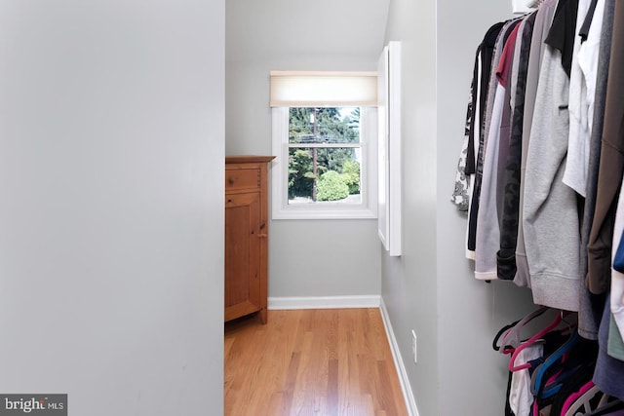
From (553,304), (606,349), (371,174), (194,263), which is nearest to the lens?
(606,349)

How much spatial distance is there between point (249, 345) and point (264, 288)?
0.49m

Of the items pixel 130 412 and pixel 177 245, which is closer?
pixel 130 412

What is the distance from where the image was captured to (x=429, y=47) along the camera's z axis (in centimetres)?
157

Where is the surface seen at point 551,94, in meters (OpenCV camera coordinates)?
(0.52, -0.24, 0.84)

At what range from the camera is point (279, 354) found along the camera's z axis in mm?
2564

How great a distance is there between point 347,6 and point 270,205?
5.62ft

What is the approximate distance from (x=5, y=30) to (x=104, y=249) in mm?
308

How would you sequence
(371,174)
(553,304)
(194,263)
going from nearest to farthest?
1. (553,304)
2. (194,263)
3. (371,174)

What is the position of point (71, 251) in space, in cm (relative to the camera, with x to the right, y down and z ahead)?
(-32, 6, 52)

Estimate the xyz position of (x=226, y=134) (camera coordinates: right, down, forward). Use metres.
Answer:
(-0.73, -0.63, 3.34)

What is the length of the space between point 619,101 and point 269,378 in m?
2.12

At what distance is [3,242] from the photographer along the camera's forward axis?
436mm

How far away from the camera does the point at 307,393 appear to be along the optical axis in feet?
6.82

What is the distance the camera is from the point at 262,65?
333 centimetres

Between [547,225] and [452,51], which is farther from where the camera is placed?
[452,51]

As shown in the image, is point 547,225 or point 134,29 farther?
point 547,225

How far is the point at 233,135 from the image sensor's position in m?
3.36

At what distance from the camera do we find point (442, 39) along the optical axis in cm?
147

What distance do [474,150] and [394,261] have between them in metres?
1.44

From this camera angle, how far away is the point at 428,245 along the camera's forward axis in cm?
164

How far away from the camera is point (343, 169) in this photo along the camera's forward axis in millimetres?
3529

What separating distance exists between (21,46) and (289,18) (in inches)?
116
